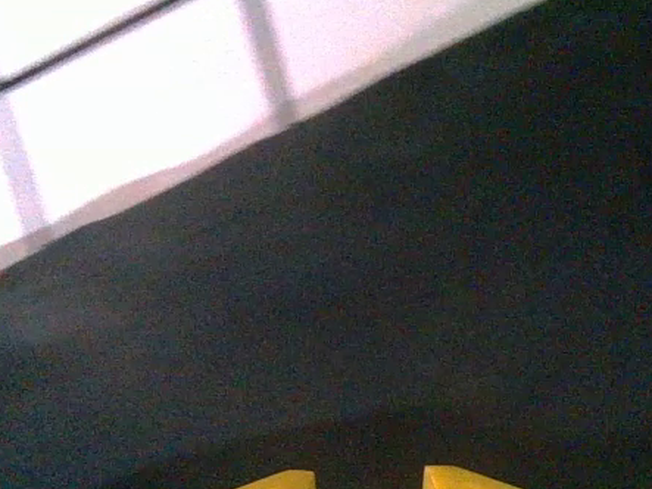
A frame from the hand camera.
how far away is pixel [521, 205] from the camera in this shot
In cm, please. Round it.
14 centimeters from the camera.
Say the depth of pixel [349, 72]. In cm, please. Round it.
I'd say 15 centimeters.
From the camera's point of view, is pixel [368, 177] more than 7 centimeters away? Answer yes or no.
Yes.
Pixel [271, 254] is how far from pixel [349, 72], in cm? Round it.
Looks like 5 centimeters.
